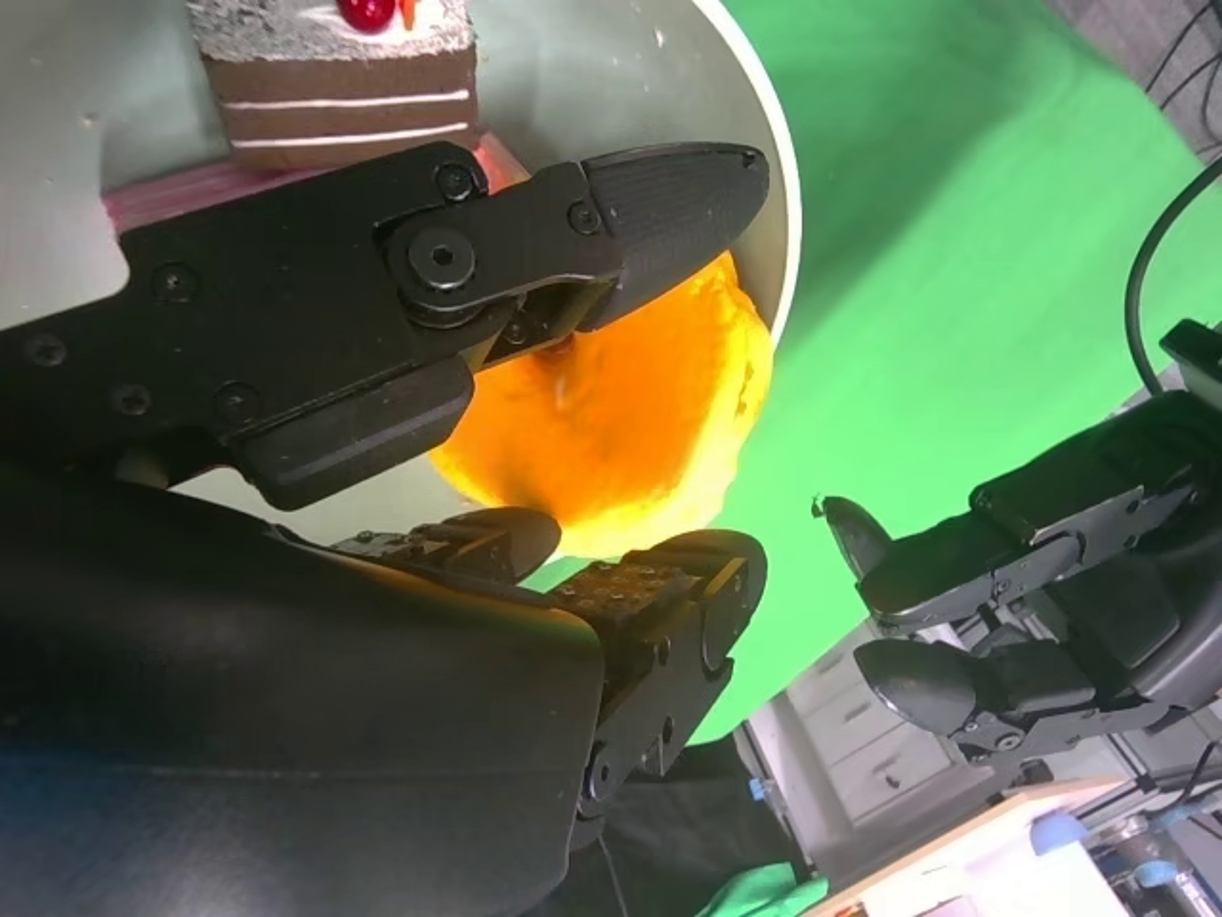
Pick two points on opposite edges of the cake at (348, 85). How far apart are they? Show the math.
Real span ≈ 5.9 cm
Edge pixels: (210, 85), (474, 85)
Apparent span = 474 - 210 = 264 px
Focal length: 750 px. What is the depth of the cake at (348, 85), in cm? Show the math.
Distance from the camera = focal length × real span / apparent span = 750 × 5.9 / 264 = 16.8 cm
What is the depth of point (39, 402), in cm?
6.1
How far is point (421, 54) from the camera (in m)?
0.17
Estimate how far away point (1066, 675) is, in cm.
20.4
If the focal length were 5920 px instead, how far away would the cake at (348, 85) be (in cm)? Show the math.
Distance from the camera = focal length × real span / apparent span = 5920 × 5.9 / 264 = 132.3 cm
